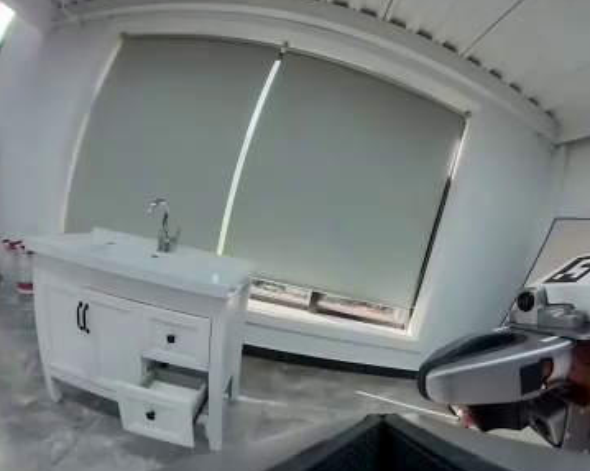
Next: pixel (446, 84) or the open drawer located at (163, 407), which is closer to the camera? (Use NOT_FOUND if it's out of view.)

The open drawer located at (163, 407)

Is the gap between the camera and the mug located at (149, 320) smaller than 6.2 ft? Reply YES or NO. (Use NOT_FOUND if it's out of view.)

NOT_FOUND

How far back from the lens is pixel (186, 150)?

Approximately 8 ft

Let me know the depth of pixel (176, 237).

Approximately 5 ft

